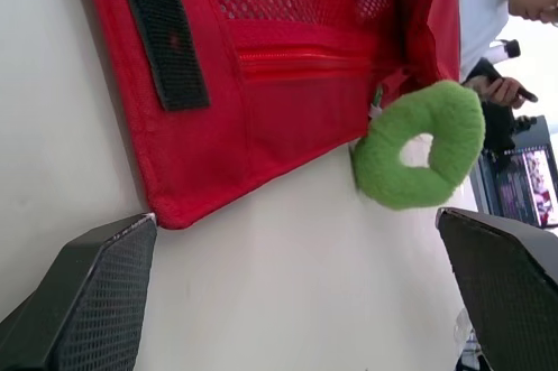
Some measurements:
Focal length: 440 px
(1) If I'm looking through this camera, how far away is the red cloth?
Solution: 185 mm
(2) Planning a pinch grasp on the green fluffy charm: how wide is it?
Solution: 56 mm
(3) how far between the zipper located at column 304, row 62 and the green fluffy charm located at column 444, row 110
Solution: 100 mm
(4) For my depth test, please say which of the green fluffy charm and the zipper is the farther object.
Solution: The green fluffy charm
